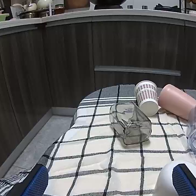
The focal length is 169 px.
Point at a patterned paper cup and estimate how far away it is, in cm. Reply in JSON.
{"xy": [147, 96], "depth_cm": 44.4}
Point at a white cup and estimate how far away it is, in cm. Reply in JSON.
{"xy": [166, 194], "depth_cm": 19.4}
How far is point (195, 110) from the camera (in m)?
0.36
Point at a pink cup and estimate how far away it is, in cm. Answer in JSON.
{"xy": [176, 99], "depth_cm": 43.0}
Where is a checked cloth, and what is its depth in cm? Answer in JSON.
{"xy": [106, 180], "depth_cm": 27.5}
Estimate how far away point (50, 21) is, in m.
0.99
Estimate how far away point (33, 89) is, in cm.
106.1
